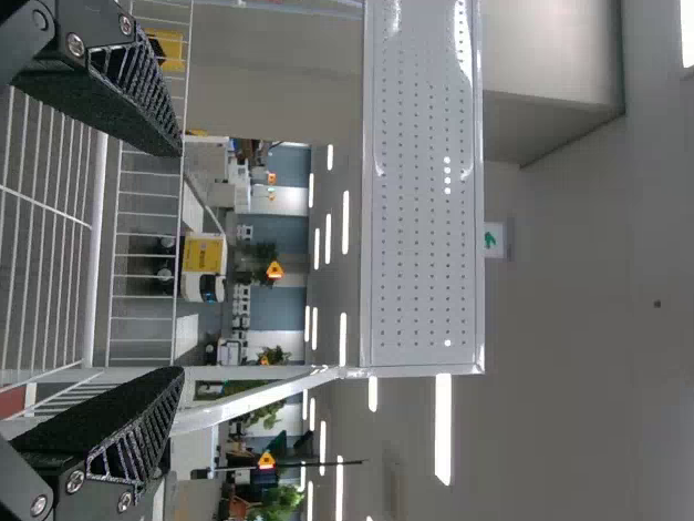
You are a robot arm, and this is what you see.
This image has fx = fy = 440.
**Question:** Check whether the camera can see a perforated white panel. Return a boolean.
**Answer:** true

**Question:** Need depth of point 599,440 from the camera. (Unit: m) Tell me briefly.
**Answer:** Roughly 2.01 m from the viewpoint.

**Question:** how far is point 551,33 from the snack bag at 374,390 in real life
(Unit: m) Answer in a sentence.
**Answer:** This photo doesn't show any snack bag.

